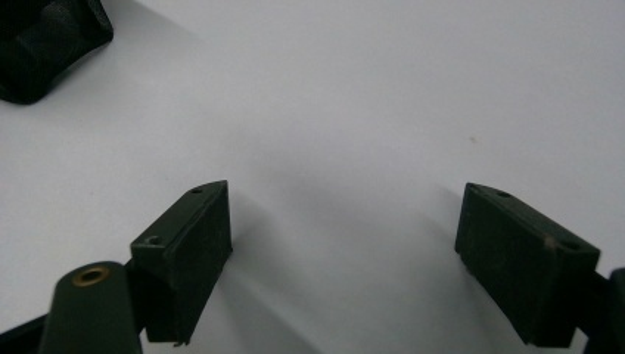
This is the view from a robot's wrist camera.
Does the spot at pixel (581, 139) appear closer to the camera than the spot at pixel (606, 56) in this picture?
yes
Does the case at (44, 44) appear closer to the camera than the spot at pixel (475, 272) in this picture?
no
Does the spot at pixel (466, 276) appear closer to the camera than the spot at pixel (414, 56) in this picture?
yes
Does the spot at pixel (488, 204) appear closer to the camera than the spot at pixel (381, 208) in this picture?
yes
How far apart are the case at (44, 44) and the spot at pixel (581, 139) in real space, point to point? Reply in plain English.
I get 21.6 cm.
